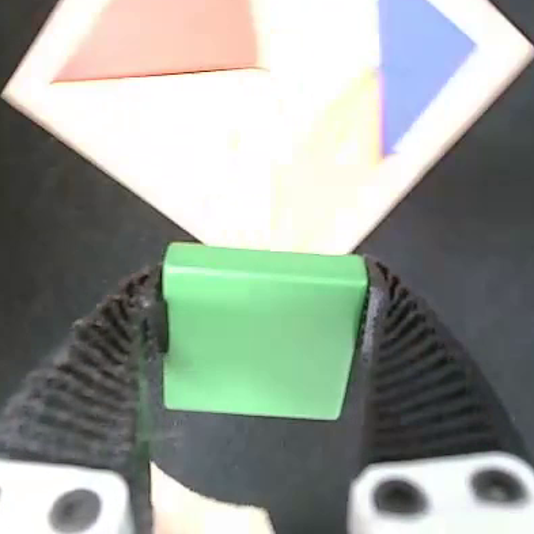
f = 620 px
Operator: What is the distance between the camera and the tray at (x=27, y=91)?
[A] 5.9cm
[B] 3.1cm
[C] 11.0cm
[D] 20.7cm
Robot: D
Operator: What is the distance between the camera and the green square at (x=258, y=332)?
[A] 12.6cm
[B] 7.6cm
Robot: A
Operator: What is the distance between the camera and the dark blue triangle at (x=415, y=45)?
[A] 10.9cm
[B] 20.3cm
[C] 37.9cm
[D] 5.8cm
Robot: B
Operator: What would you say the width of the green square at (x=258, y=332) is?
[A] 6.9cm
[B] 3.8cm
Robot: B
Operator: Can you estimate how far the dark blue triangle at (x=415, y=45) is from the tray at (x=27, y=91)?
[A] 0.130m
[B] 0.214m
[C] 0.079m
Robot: A
